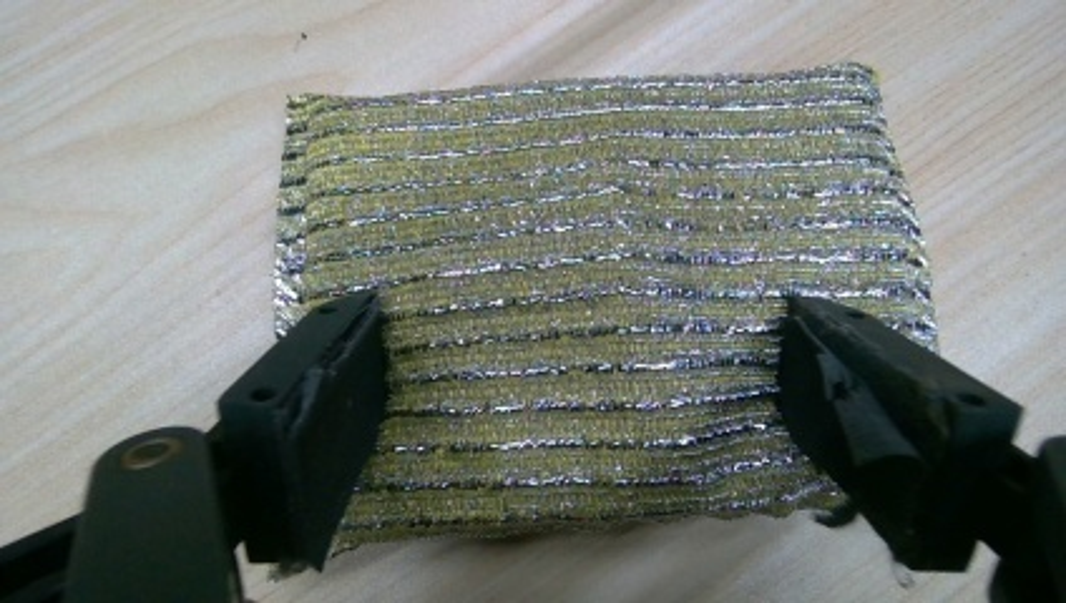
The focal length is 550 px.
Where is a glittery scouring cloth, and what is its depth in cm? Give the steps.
Location: (582, 222)
Edge pixels: (586, 81), (621, 522)
Apparent span = √((621 − 586)² + (522 − 81)²) = 442 px
Physical span ≈ 7.8 cm
Depth = focal length × physical span / apparent span = 550 × 7.8 / 442 = 9.7 cm
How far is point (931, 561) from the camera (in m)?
0.07
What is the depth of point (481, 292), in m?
0.09
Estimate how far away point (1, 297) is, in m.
0.12
